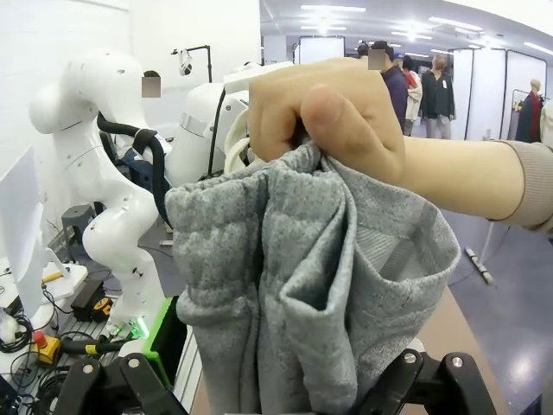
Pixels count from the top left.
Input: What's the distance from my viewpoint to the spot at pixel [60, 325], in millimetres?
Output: 797
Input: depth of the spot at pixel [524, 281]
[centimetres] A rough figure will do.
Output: 187
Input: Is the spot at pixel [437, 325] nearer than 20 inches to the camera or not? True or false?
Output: false
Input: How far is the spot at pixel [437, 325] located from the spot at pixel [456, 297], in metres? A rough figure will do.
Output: 1.50
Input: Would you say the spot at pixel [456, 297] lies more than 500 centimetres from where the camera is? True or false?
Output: false
